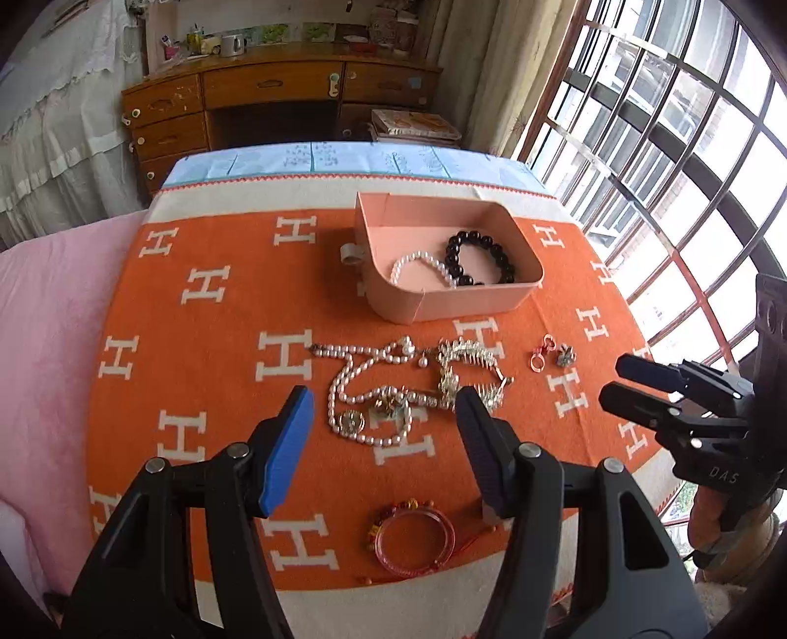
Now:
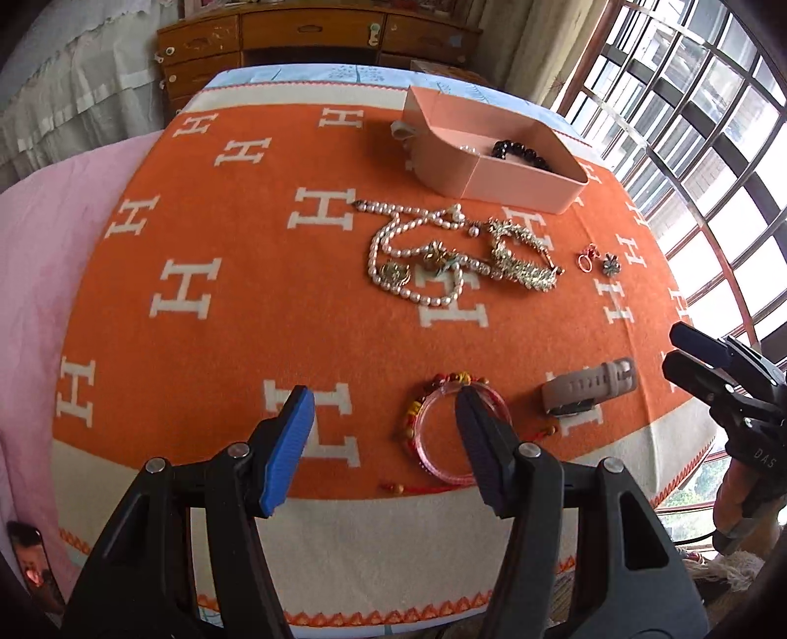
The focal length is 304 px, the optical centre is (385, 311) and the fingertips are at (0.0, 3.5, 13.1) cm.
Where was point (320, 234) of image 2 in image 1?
[285, 385]
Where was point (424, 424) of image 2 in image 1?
[383, 538]
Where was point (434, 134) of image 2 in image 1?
[377, 271]
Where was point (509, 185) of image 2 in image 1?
[458, 305]
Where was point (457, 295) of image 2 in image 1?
[406, 432]
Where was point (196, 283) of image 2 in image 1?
[189, 435]
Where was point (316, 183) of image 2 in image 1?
[275, 324]
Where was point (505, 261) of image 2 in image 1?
[451, 393]
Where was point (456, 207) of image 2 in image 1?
[405, 340]
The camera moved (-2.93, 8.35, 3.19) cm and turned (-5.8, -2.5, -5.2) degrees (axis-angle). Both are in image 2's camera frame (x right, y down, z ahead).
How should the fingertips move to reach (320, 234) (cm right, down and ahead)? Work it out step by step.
In image 1: (285, 385)
Lens distortion: too large to triangulate
Estimated depth ≈ 20.6 cm
Right of the camera ≈ -4.6 cm
Down from the camera ≈ -5.4 cm
From the fingertips = (right, down, depth) - fingertips = (-4.6, -5.4, 20.6) - (0.0, 3.5, 13.1) = (-4.6, -8.9, 7.5) cm
Would closing now pinch that exact spot? no
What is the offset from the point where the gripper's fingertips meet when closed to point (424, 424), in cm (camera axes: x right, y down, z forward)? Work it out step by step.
In image 1: (383, 538)
Lens distortion: too large to triangulate
Estimated depth ≈ 15.9 cm
Right of the camera ≈ 2.2 cm
Down from the camera ≈ 6.3 cm
From the fingertips = (right, down, depth) - fingertips = (2.2, 6.3, 15.9) - (0.0, 3.5, 13.1) = (2.2, 2.8, 2.8) cm
Would closing now pinch that exact spot? no
